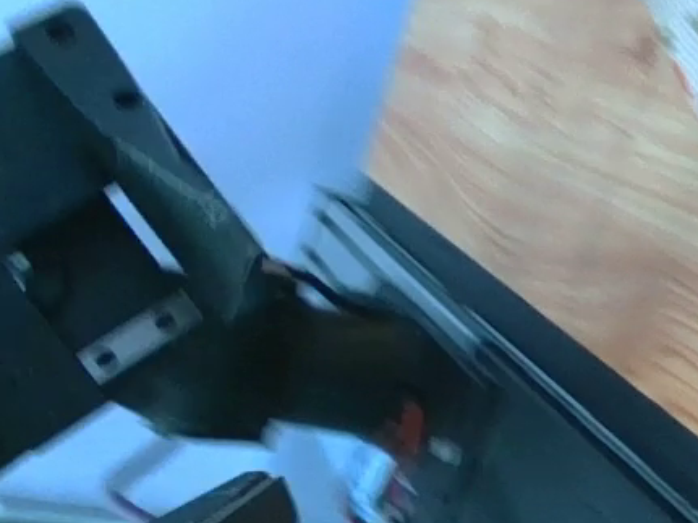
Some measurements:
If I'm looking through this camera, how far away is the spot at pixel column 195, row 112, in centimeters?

80.7 centimeters

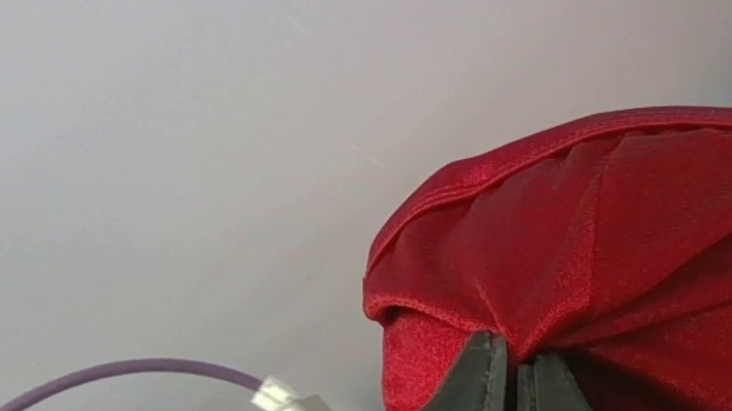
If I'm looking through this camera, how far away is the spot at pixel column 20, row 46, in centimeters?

63.6 centimeters

